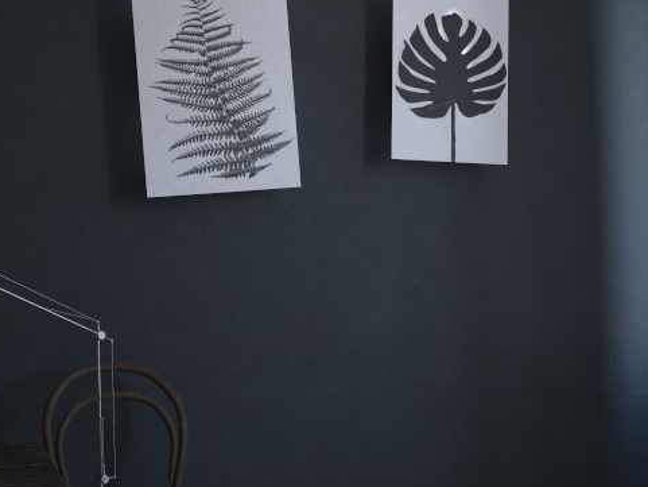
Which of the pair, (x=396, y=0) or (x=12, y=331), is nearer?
(x=12, y=331)

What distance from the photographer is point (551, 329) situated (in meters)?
4.01

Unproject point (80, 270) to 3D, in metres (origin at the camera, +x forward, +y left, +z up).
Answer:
(3.59, 0.71, -0.08)

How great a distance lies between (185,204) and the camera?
369 cm

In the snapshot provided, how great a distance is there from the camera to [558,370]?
13.1ft

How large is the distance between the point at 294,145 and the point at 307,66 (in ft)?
0.95

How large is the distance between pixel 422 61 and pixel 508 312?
0.88 m

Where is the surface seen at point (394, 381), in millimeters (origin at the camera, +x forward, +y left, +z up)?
(3841, -227, -444)

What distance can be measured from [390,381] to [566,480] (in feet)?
2.39

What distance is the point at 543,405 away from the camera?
3984 millimetres

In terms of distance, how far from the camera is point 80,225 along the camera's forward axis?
3.60 metres

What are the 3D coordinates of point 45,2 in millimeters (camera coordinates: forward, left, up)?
(3609, 808, 702)

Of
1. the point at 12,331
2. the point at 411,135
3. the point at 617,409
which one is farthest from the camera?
the point at 617,409

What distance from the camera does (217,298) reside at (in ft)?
12.1

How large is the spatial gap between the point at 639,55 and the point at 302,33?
1229 mm

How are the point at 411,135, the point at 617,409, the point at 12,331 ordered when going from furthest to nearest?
the point at 617,409 → the point at 411,135 → the point at 12,331

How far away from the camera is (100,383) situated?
3.26m

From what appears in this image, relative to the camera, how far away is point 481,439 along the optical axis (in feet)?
12.8

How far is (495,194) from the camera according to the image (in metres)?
3.98

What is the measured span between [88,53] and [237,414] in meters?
1.17

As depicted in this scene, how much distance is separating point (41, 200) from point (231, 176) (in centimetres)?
55

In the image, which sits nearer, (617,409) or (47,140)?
(47,140)

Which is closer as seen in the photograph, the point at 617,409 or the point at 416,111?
the point at 416,111
